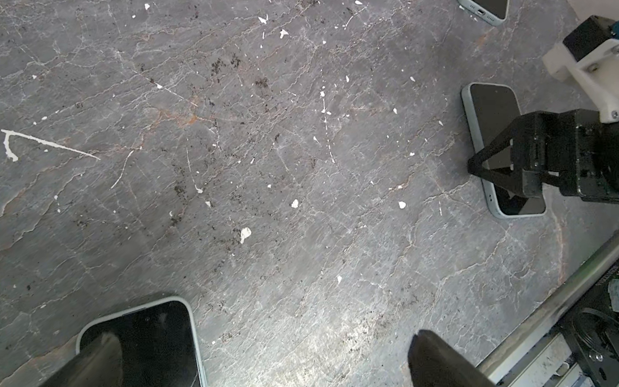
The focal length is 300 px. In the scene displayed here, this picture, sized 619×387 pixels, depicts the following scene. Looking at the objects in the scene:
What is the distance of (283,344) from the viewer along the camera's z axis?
23.8 centimetres

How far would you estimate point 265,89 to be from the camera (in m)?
0.282

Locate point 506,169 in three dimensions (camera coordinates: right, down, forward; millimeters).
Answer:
(195, -23, 336)

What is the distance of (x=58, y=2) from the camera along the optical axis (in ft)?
0.731

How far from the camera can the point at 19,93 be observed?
0.651 feet

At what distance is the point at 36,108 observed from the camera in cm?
20.1

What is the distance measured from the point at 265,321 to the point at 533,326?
0.279 m

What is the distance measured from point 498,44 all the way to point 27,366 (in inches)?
22.88

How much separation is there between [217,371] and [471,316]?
24.1 centimetres

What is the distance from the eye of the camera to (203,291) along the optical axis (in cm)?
22.3

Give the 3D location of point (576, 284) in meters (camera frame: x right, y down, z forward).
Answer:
(0.287, 0.092, 0.377)

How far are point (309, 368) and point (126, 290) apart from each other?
5.92 inches

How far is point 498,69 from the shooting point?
0.421m

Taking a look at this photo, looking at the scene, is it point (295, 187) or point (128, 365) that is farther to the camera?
point (295, 187)

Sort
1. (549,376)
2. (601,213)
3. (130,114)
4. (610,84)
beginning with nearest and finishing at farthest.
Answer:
(130,114), (610,84), (549,376), (601,213)

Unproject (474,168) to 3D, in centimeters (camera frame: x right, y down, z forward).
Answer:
(17.2, -2.7, 34.9)

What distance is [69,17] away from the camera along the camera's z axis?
0.224 metres

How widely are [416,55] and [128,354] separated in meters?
0.396

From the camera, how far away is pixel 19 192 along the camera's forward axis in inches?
7.35

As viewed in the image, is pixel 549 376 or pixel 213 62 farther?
pixel 549 376

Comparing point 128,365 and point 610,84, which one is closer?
point 128,365

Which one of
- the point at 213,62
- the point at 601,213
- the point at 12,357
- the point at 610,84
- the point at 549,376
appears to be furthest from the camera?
the point at 601,213
